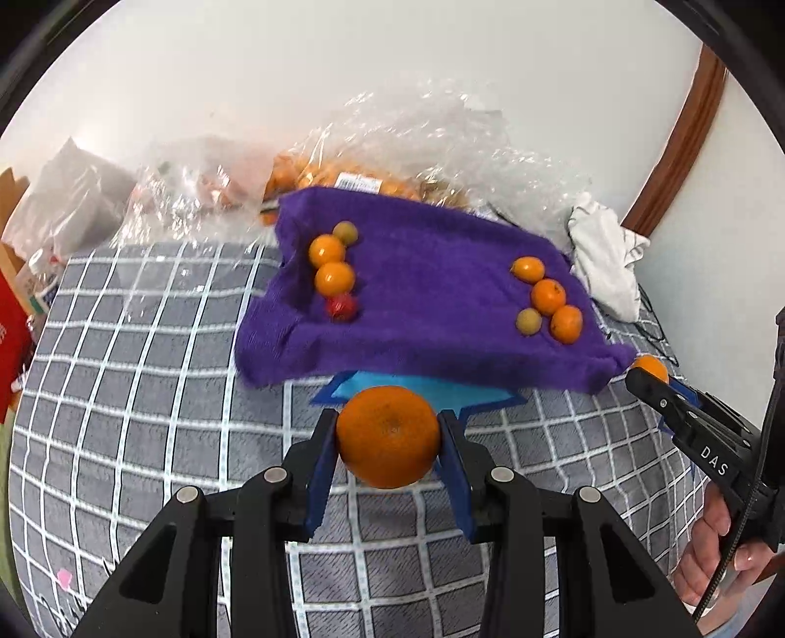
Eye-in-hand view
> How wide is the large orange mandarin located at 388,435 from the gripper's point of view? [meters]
Approx. 0.036 meters.
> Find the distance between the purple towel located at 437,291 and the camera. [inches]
Approx. 11.5 inches.
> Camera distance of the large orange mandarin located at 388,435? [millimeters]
Approx. 97 millimeters.
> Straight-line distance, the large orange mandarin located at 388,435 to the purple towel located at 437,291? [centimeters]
Approx. 21.6 centimeters.
